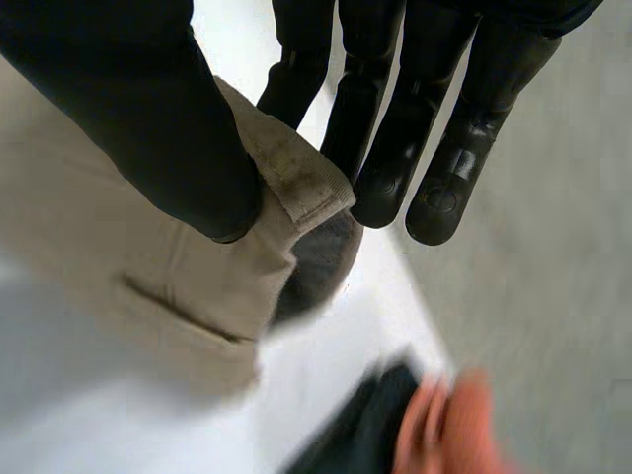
Range to pixel 560,197 (centimetres)? Roughly is fine. Don't use digits.
fifty-five centimetres
Range to pixel 488,219 (centimetres)? Roughly is fine. Don't use digits.
sixty centimetres
Range to pixel 627,251 (centimetres)? Roughly is fine. Don't use digits.
fifty-two centimetres
Range to pixel 549,186 (centimetres)? Roughly is fine. Don't use digits.
fifty-six centimetres
Range to pixel 572,271 (centimetres)? Roughly is fine. Don't use digits.
fifty-six centimetres
Range to pixel 611,421 (centimetres)? Roughly is fine. Don't use digits.
fifty-five centimetres
What's the camera's distance to pixel 273,419 (centimetres)? Roughly is fine. Don't use digits.
twenty-eight centimetres
